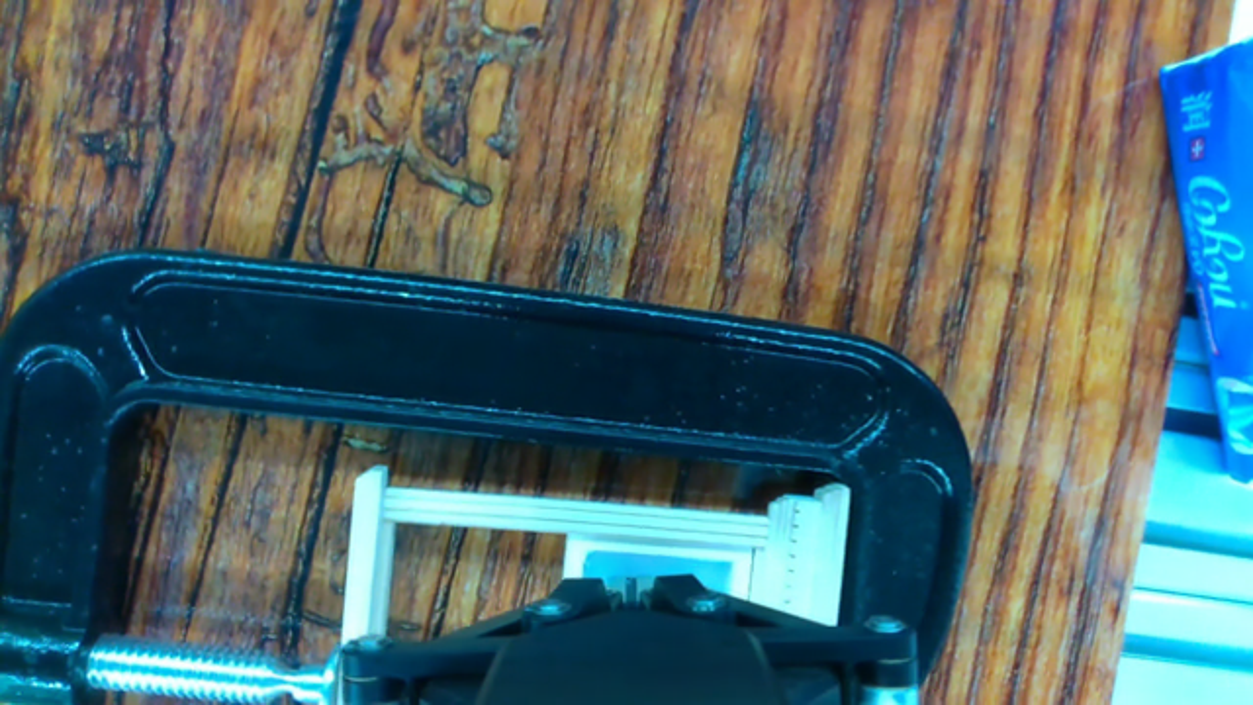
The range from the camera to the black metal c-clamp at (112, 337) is 0.26 m.
